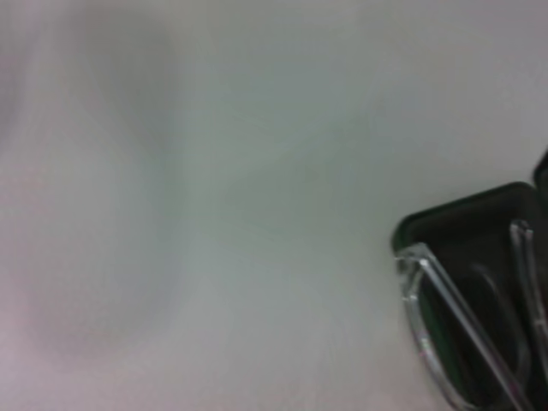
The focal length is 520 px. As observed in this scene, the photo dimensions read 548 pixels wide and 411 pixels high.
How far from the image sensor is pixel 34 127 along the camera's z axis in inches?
10.01

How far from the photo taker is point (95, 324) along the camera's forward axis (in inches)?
8.66

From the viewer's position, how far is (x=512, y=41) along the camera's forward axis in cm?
27.0

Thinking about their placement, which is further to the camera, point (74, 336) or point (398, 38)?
point (398, 38)

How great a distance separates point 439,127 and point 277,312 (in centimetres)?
11.8

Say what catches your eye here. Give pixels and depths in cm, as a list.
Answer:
- case [479, 241]: 21.2 cm

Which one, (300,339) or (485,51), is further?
(485,51)

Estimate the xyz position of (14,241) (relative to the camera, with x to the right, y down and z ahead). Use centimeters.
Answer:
(-11.8, 1.6, 23.2)

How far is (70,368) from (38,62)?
6.09 inches

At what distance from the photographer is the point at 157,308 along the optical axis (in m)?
0.221

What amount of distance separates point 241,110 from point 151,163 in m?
0.050

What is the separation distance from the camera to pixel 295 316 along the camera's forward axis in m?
0.218

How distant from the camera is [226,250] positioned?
0.750ft

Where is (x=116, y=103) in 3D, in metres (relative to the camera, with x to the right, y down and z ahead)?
(-0.080, -0.051, 0.256)

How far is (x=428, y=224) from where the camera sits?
21.0 centimetres

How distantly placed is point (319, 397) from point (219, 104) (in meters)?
0.143

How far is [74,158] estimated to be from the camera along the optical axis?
246 millimetres
